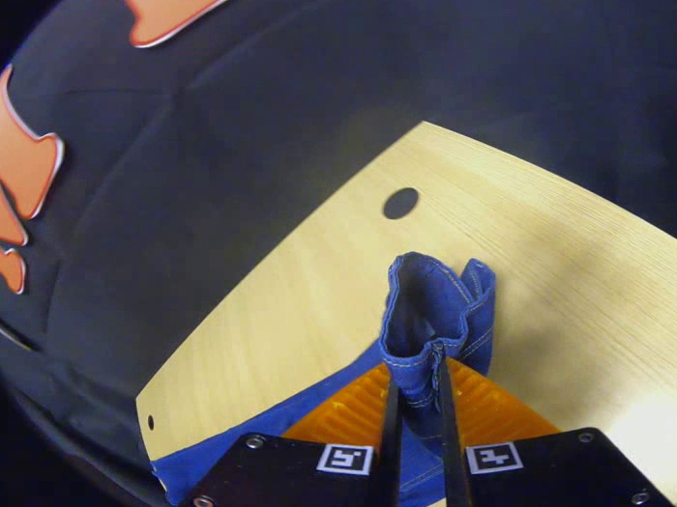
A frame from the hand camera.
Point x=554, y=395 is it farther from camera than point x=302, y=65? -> No
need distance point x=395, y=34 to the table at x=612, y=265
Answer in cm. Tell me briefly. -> roughly 42 cm
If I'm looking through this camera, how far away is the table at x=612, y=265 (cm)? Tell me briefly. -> About 17 cm from the camera.
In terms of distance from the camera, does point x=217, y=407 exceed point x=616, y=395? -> Yes
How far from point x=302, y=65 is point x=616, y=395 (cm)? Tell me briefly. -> Roughly 49 cm.
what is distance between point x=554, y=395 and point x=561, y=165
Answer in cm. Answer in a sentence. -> The distance is about 54 cm.
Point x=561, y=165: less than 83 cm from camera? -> Yes
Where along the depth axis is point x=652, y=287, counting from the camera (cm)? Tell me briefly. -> Around 14 cm.
